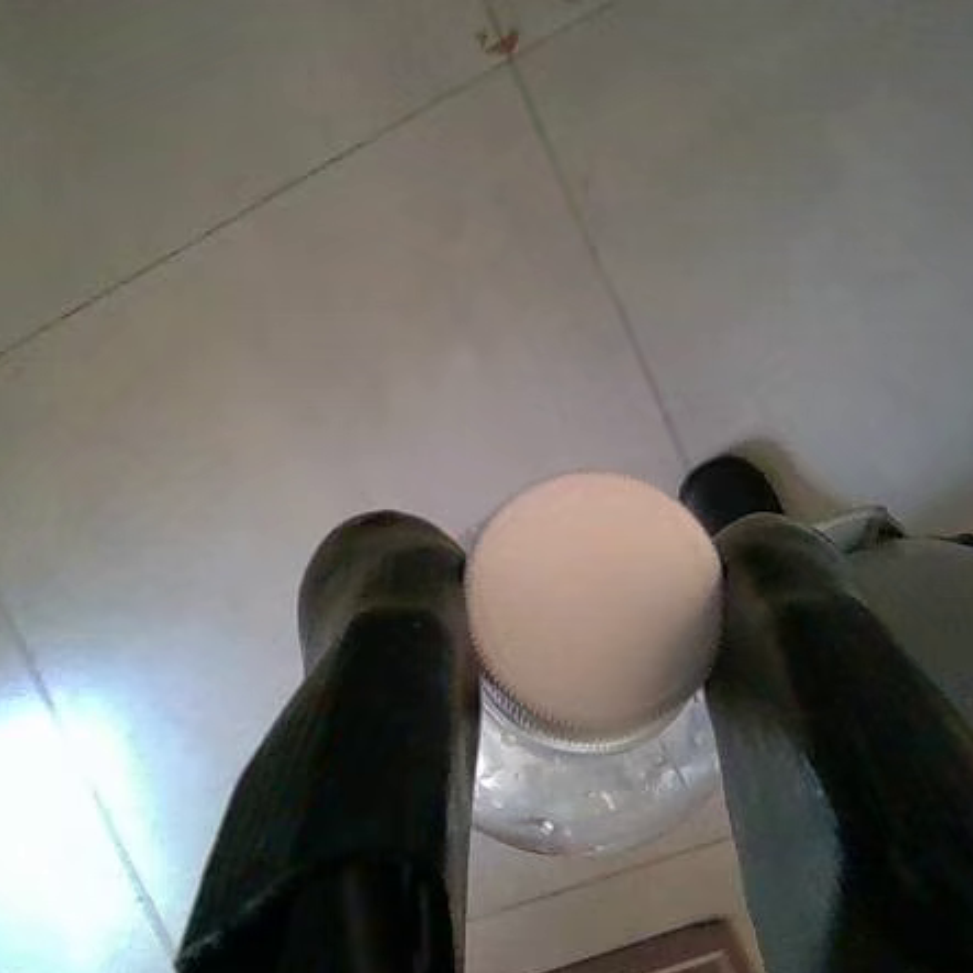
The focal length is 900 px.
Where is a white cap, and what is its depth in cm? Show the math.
Pixel: (594, 576)
Endpoints: (593, 473), (593, 743)
Apparent size = 743 - 473 = 270 px
Real size ≈ 2.7 cm
Depth = focal length × real size / apparent size = 900 × 2.7 / 270 = 9.0 cm
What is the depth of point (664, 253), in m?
0.609
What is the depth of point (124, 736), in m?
0.741
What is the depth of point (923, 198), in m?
0.577
